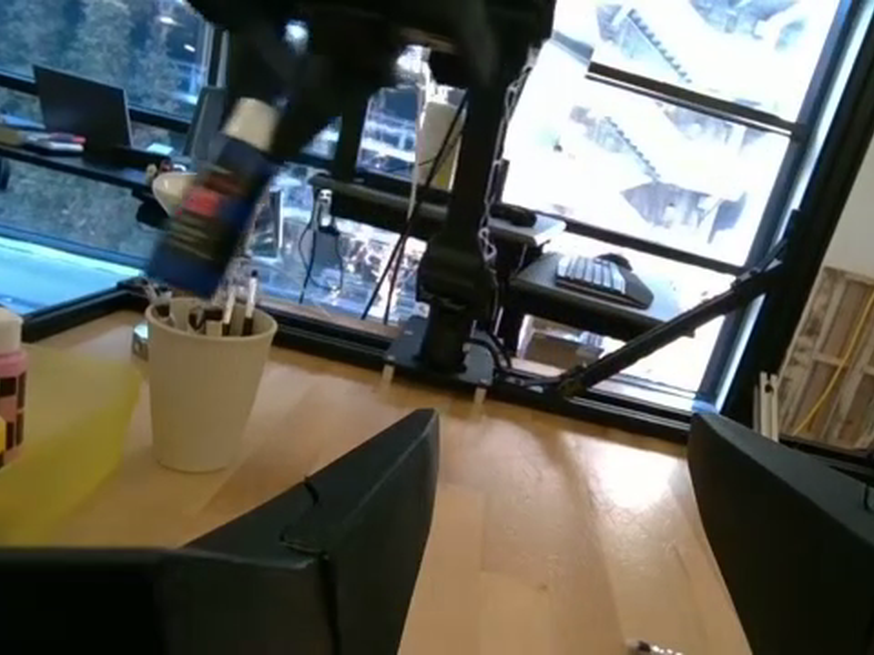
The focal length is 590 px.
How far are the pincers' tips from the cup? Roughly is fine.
35 centimetres, roughly.
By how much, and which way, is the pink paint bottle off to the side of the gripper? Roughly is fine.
Around 30 centimetres left.
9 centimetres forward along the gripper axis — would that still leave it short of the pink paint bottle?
Yes.
